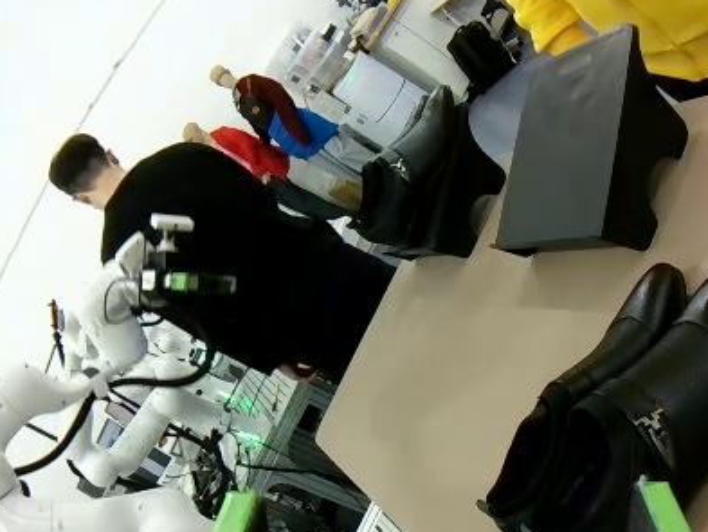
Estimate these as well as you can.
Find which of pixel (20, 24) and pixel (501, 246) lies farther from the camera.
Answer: pixel (20, 24)
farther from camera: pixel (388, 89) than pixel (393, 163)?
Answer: yep
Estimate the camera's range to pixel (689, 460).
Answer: 388 millimeters
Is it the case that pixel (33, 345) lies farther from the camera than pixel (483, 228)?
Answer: yep
